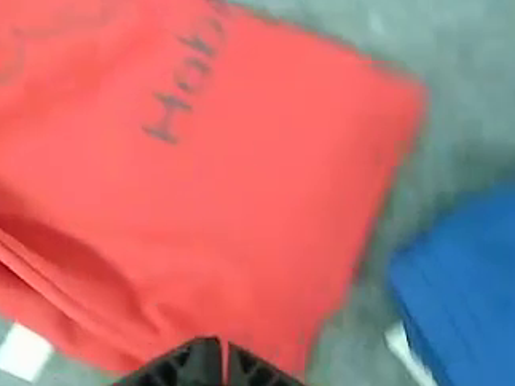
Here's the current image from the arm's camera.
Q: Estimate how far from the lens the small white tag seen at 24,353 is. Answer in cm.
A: 27 cm.
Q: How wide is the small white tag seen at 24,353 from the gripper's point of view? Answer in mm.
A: 17 mm.
